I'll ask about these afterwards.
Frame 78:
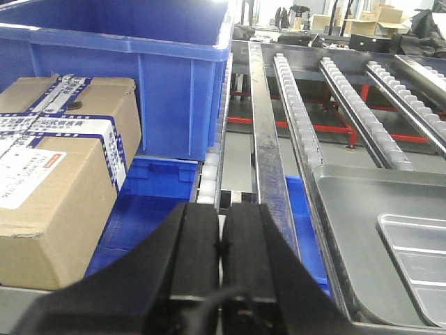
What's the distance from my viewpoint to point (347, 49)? The z-distance from the camera to point (347, 49) is 1.163 m.
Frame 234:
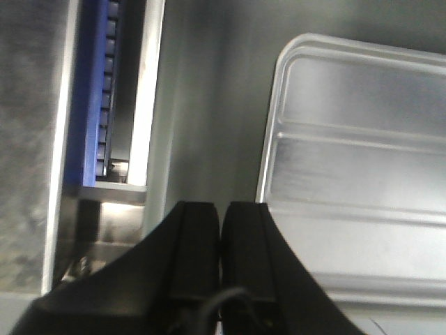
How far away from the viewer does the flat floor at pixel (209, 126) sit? The depth of the flat floor at pixel (209, 126) is 0.201 m.
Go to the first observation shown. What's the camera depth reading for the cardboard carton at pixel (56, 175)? The distance from the camera to the cardboard carton at pixel (56, 175) is 0.279 m.
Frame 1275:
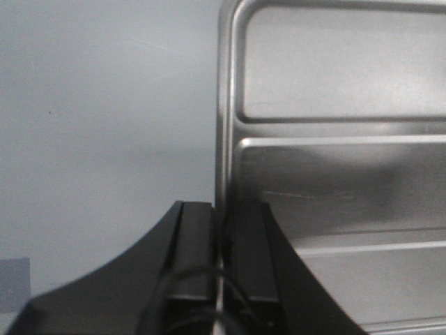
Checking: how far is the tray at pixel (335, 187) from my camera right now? The depth of the tray at pixel (335, 187) is 0.148 m.
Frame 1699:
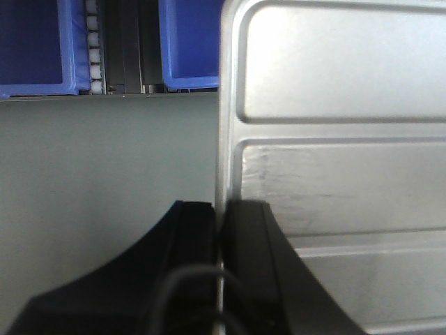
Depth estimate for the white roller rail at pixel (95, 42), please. In this image, the depth of the white roller rail at pixel (95, 42) is roughly 0.832 m.
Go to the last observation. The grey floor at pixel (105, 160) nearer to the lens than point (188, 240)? no
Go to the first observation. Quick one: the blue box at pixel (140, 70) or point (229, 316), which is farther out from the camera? As for point (229, 316) and the blue box at pixel (140, 70), the farther away is the blue box at pixel (140, 70).
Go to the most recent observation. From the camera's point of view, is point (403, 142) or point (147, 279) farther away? Comparing point (147, 279) with point (403, 142), the object at greater depth is point (403, 142).
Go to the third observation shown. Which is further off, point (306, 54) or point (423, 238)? Of point (306, 54) and point (423, 238), the one farther from the camera is point (423, 238).
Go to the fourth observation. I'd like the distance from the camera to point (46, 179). Measured from the camera, point (46, 179) is 0.926 m away.
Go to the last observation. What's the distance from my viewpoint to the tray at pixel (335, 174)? The z-distance from the camera to the tray at pixel (335, 174) is 0.134 m.
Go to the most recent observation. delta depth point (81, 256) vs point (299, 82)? Along the depth axis, point (81, 256) lies beyond point (299, 82) by 0.808 m.
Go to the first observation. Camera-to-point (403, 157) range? The depth at point (403, 157) is 0.573 m.
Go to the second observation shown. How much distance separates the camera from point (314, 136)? The range from the camera to point (314, 136) is 0.205 m.
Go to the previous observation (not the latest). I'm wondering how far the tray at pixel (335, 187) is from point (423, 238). From point (423, 238) to the tray at pixel (335, 187) it is 0.045 m.
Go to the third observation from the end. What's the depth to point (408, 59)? The distance between the lens and point (408, 59) is 0.206 m.
